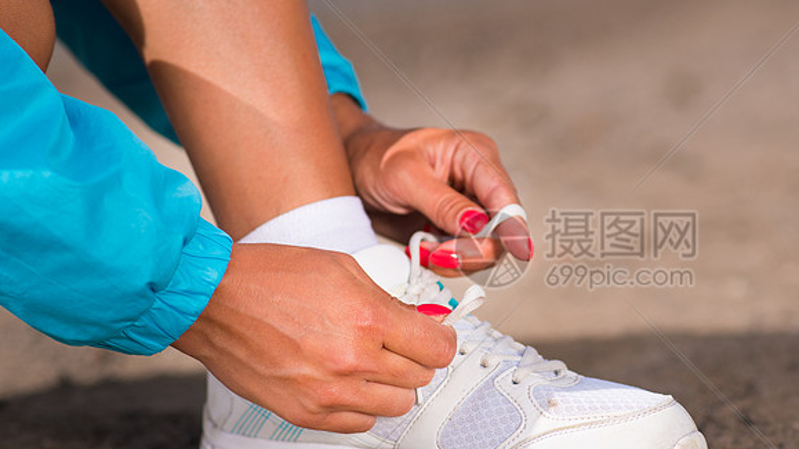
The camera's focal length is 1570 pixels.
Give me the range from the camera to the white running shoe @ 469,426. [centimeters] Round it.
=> 81cm
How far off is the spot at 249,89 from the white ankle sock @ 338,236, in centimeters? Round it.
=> 9cm
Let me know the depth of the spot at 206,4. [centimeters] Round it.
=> 82cm
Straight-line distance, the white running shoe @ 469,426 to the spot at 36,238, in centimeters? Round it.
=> 24cm
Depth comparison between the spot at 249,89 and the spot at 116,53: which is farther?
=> The spot at 116,53
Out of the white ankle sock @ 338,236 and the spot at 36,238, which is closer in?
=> The spot at 36,238
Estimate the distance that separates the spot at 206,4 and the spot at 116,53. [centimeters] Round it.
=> 15cm
